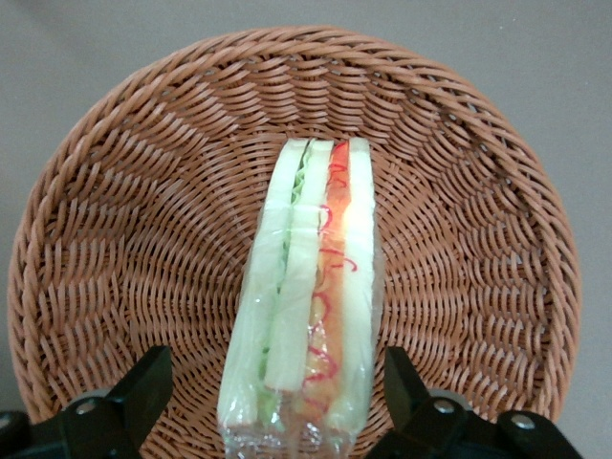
[request] Give me the range from the camera to point column 215, row 44. Report lengths in centimetres.
[reply] roughly 17.8 cm
[request] For this image, is point column 365, row 166 less than 40 cm away from the camera?
[reply] yes
[request] Quick one: point column 213, row 113 or point column 295, row 192, which is farther out from the camera?
[reply] point column 213, row 113
